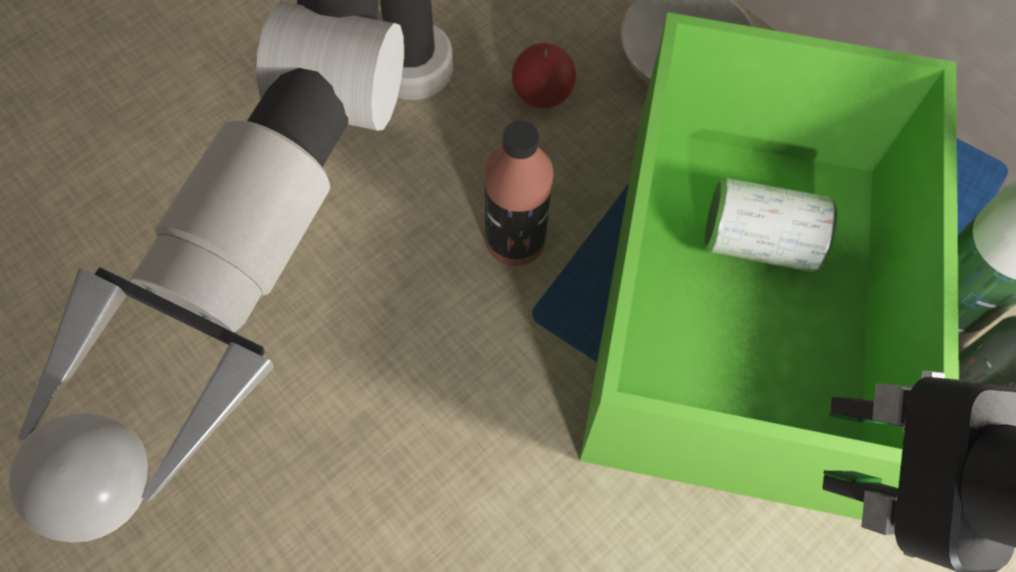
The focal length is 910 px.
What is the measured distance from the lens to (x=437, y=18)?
103.9 cm

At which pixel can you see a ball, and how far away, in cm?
(78, 477), 44.4 cm

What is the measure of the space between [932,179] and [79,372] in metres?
0.789

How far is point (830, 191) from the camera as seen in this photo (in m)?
0.945

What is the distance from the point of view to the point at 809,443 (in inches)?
25.83

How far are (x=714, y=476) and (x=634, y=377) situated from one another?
123mm

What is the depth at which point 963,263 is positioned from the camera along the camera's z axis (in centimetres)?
77.4

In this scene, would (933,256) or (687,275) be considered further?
(687,275)

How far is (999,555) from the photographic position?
16.37 inches

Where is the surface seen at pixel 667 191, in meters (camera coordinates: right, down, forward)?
(0.166, -0.098, 0.941)

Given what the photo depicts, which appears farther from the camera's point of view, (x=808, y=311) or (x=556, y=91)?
(x=556, y=91)

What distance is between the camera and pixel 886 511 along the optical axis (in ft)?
1.448

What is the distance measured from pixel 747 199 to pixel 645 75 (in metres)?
0.191

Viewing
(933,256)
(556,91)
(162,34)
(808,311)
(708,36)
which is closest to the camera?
(933,256)

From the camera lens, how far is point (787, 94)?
877mm

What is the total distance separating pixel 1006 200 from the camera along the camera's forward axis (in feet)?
2.354

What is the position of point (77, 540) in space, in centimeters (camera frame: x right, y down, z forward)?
(-21.9, 12.9, 46.1)

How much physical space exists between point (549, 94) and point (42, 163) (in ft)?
1.753
